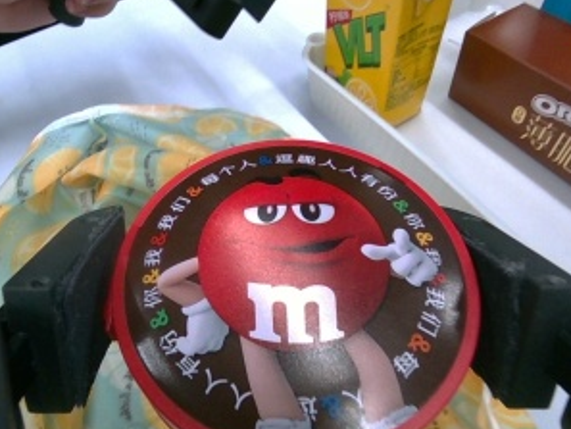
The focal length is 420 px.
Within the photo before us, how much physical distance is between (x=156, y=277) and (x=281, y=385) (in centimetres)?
2.9

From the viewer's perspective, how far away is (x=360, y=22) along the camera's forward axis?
0.254m

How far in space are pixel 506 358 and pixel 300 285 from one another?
3.7cm

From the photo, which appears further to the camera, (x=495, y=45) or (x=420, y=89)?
(x=420, y=89)

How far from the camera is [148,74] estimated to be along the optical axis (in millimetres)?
370

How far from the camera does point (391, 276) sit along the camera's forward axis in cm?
7.6

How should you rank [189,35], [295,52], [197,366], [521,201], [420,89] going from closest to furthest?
[197,366] < [521,201] < [420,89] < [295,52] < [189,35]

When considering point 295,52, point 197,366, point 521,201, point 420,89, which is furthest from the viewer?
point 295,52

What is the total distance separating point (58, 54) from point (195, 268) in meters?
0.425

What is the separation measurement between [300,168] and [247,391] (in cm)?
4.8

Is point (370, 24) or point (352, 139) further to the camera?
point (352, 139)

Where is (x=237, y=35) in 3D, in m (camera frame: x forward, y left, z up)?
(0.393, 0.046, 0.169)

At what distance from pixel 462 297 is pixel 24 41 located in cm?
50.9

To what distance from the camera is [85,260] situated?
0.230 ft

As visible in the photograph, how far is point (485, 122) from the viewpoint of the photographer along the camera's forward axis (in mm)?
295

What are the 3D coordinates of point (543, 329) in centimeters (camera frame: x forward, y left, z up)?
(7.0, -4.1, -1.9)

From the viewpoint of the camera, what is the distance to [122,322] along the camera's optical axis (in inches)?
2.78

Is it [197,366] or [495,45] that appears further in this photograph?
[495,45]

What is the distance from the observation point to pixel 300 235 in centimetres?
8.0

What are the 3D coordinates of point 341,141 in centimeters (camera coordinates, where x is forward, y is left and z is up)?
(30.0, -3.9, 5.2)

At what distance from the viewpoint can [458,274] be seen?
7.7cm

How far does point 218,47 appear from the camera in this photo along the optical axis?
38.4 cm

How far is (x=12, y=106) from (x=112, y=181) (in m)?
0.229
